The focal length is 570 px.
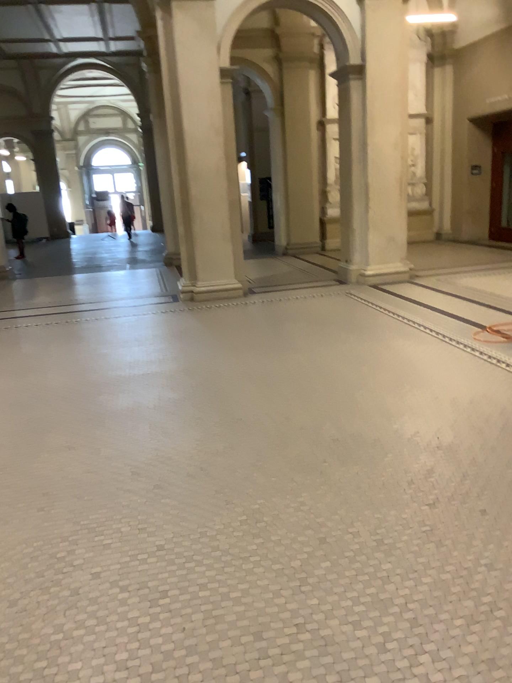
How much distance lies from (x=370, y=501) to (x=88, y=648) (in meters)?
1.45

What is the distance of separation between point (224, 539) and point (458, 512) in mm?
1110

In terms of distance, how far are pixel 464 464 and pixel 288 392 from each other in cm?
159

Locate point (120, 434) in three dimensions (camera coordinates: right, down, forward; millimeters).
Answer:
(-900, 673, 3777)

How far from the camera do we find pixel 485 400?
3.99 metres

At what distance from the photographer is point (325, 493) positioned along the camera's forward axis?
115 inches

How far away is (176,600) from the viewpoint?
2201 mm

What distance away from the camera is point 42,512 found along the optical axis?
2889 millimetres

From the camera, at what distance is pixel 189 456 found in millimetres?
3424

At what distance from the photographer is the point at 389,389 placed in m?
4.32

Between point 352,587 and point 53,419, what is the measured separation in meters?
2.67

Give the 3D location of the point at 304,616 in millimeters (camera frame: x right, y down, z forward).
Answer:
(181, 1038, 2082)

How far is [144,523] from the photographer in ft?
8.98

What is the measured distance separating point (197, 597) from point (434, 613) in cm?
89

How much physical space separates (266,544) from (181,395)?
2.10m

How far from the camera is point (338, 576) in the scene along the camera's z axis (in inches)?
89.7

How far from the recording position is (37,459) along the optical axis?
11.5ft

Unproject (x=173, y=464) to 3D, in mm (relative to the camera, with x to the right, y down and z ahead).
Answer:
(-479, 765, 3328)
